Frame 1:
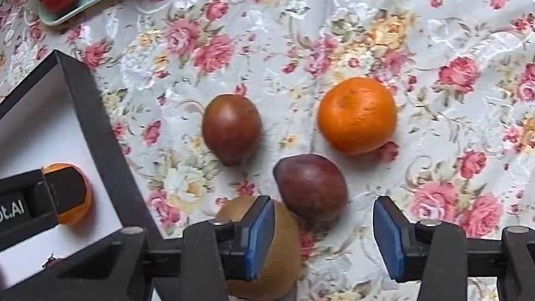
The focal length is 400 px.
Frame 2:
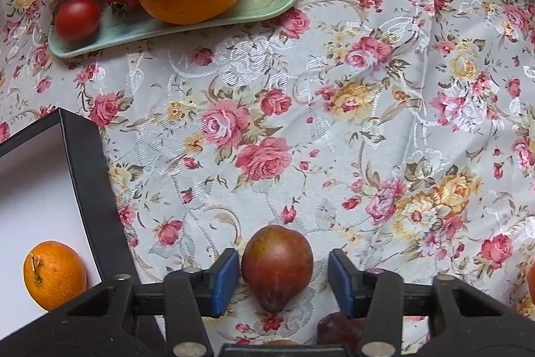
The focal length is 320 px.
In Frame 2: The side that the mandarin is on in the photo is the left.
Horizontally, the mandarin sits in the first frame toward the right.
